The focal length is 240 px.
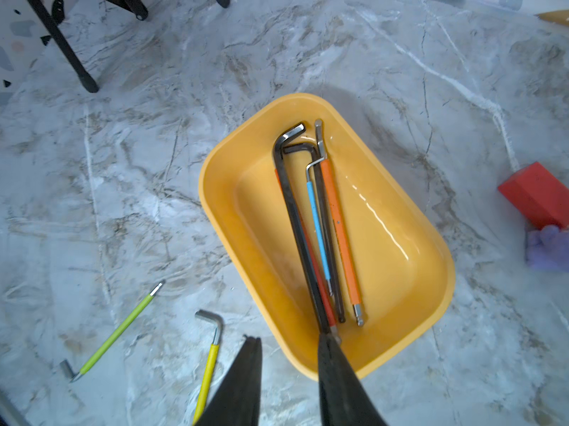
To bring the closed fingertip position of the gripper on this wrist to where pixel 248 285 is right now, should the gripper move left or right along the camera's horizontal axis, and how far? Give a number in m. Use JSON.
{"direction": "left", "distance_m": 0.036}

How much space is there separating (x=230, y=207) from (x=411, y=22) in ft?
1.077

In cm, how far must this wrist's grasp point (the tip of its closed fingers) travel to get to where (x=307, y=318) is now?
18.0

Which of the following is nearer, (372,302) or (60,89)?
(372,302)

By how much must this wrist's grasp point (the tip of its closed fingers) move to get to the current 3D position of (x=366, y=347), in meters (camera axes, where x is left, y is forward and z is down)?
(-0.072, 0.123, 0.064)

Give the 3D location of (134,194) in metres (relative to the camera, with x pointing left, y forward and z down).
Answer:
(0.212, 0.344, -0.025)

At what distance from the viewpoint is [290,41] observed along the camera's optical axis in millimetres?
342

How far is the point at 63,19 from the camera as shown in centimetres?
44.4

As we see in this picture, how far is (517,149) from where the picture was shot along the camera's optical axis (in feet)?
0.850

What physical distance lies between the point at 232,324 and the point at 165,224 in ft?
0.498

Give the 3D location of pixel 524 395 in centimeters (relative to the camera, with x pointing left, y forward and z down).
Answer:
(-22.6, 22.0, 16.0)

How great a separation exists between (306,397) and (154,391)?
0.591 feet

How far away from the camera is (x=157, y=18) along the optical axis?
0.400 metres

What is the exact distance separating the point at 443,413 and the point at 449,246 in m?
0.152

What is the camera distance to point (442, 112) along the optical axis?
28.3cm

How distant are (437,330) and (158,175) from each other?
387 millimetres

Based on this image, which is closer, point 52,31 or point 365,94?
point 365,94

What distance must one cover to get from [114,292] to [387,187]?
35.7 centimetres

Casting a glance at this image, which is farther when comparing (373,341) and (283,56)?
(283,56)

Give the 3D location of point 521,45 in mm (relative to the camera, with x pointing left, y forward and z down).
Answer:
(-284, 278, -187)

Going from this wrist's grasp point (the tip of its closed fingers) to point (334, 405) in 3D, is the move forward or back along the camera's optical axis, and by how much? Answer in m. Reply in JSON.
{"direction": "back", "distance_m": 0.032}

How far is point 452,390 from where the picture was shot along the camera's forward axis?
0.761 feet

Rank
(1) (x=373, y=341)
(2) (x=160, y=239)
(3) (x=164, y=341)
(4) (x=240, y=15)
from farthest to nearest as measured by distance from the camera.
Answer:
(4) (x=240, y=15), (2) (x=160, y=239), (3) (x=164, y=341), (1) (x=373, y=341)

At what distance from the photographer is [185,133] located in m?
0.347

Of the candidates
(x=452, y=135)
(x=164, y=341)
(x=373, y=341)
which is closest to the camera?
(x=373, y=341)

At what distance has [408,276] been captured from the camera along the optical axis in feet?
0.820

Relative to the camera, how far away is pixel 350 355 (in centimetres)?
22.2
